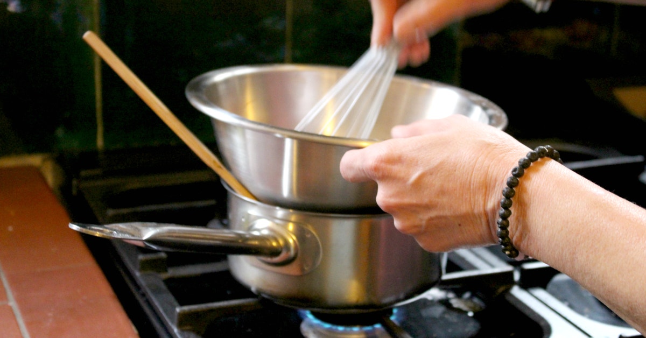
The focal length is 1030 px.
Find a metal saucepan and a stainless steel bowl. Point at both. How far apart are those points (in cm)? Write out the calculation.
Metal saucepan: at (302, 254), depth: about 80.8 cm
Stainless steel bowl: at (302, 154), depth: about 77.2 cm
Difference in the image plane: about 7.8 cm
Depth difference = 80.8 - 77.2 = 3.6 cm
Total distance = sqrt(difference in the image plane^2 + depth difference^2) = sqrt(7.8^2 + 3.6^2) = 8.6 cm
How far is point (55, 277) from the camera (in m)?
0.844
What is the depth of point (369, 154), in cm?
74.1
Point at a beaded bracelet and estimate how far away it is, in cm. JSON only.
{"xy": [512, 192], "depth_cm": 71.2}
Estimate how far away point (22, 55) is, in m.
1.027
